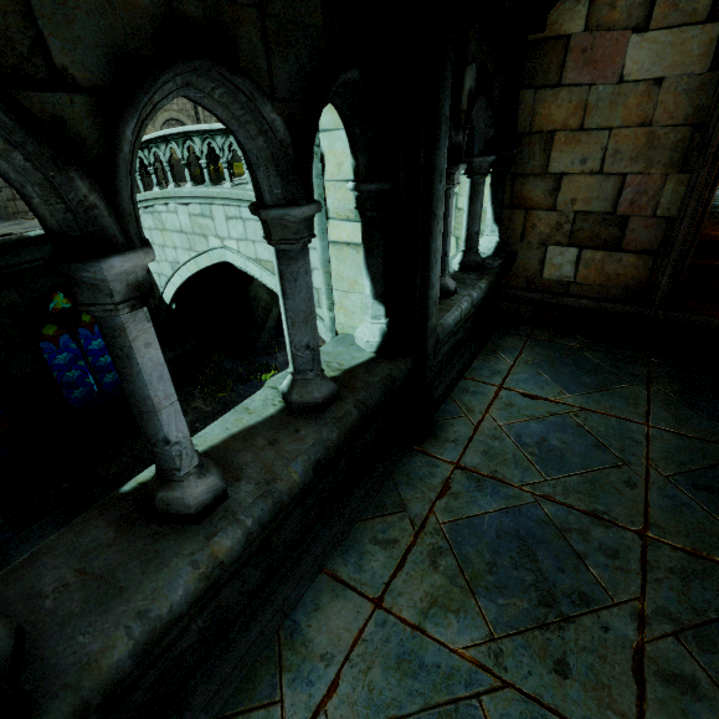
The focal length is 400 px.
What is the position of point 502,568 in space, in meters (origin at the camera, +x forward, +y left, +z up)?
(2.61, -0.94, -1.38)

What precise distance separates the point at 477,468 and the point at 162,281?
11.0m

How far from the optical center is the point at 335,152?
2833 mm

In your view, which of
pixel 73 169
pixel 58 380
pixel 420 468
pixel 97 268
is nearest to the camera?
pixel 73 169

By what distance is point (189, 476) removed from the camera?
1.84m

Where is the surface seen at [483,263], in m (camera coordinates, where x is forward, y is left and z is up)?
(4.95, -1.54, 1.19)

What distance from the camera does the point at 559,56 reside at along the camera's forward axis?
180 inches

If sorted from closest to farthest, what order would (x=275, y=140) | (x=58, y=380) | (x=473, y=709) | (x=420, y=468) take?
(x=275, y=140), (x=473, y=709), (x=420, y=468), (x=58, y=380)

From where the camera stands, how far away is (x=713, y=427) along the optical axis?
3.69 metres

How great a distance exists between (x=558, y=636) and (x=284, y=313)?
2.43m

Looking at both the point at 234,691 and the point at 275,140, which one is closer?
the point at 275,140

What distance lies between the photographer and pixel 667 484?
3141 millimetres

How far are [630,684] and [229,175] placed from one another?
9692 millimetres

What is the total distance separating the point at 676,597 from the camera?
240cm

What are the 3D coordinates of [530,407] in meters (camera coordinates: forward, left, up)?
(4.07, -1.75, -0.49)

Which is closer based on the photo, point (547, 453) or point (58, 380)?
point (547, 453)

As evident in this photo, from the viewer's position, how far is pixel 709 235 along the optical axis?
218 inches

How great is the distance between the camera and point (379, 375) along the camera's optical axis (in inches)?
115

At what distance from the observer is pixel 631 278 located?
16.9 ft

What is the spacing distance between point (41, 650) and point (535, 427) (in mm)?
3721

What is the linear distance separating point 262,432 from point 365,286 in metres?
1.40

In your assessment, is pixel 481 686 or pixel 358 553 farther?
pixel 358 553

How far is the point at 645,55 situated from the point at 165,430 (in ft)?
18.8
